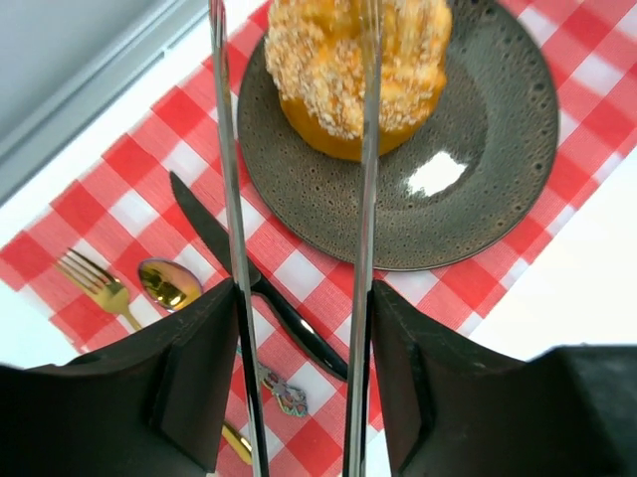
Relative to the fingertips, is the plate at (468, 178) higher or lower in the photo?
higher
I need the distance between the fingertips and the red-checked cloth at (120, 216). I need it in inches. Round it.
9 in
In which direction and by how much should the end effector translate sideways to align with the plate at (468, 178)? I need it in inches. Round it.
right: 5 in
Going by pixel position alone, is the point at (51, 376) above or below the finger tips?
below
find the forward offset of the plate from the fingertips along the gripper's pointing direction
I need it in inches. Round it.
6 in
